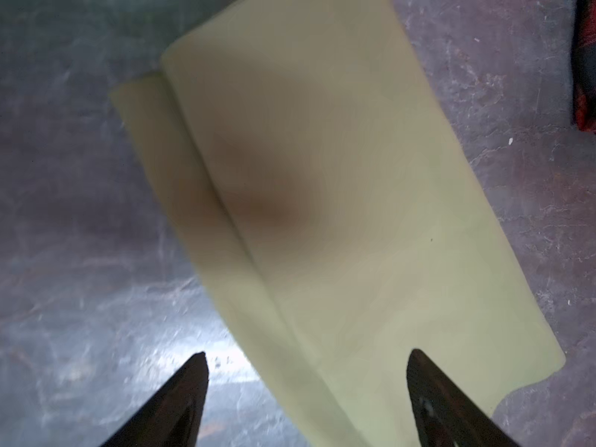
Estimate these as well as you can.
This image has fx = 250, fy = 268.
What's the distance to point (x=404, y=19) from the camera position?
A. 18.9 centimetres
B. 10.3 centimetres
A
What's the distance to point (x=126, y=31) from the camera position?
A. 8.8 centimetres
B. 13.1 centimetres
B
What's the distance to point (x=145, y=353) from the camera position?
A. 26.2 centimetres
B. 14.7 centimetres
B
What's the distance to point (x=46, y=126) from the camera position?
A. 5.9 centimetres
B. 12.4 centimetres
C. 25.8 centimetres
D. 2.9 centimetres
B
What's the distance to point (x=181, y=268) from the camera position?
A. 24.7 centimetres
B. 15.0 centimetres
B
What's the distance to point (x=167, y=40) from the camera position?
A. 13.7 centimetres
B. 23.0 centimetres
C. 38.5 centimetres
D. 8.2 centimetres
A
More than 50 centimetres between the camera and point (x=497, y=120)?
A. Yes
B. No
B
